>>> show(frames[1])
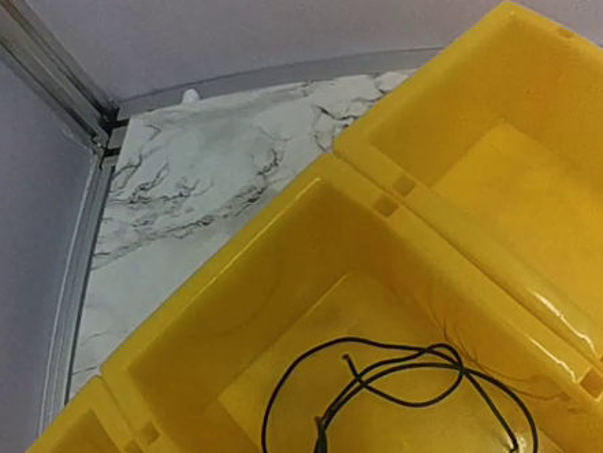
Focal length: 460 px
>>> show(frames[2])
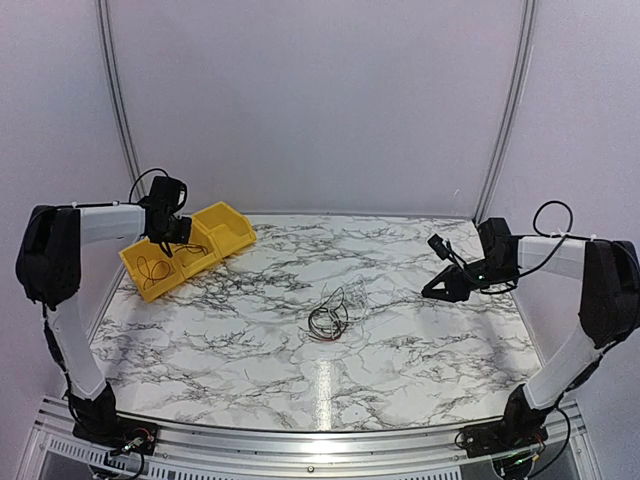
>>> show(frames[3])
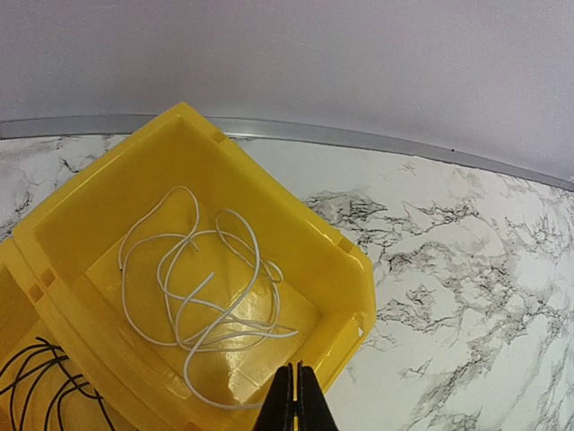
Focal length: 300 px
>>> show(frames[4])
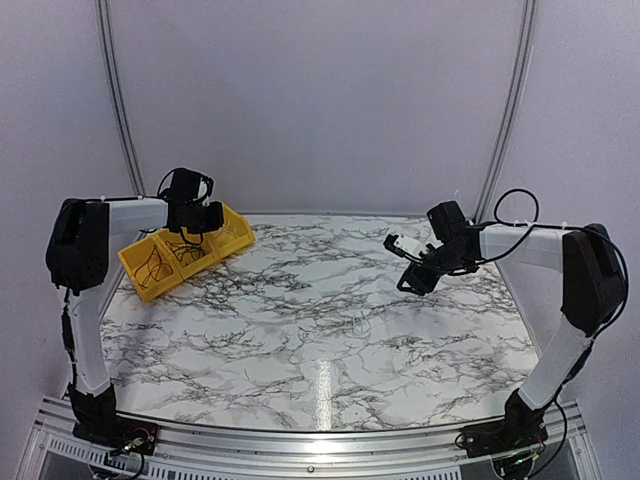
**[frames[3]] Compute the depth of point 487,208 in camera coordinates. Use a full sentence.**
The depth of point 487,208 is 0.324m.

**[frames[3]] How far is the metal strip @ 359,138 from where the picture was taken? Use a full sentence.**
The range from the camera to the metal strip @ 359,138 is 0.299m.

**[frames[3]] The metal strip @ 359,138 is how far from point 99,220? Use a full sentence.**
From point 99,220 to the metal strip @ 359,138 it is 0.248m.

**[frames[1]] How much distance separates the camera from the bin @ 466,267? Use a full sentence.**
The bin @ 466,267 appears at a camera distance of 0.137m.

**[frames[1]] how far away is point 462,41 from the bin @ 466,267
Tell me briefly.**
Straight-line distance, the bin @ 466,267 to point 462,41: 0.106m.

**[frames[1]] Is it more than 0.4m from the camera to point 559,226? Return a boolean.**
False

